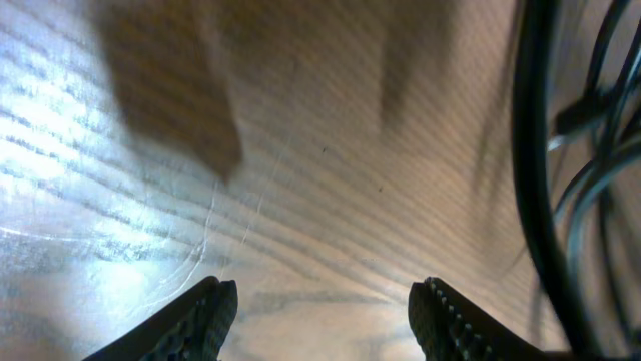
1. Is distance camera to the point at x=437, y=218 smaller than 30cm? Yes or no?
yes
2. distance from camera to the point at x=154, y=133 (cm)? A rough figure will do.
Maybe 10cm.
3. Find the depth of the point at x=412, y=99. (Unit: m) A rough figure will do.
Depth: 0.13m.
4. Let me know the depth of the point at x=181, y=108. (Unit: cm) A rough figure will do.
That's 10cm.
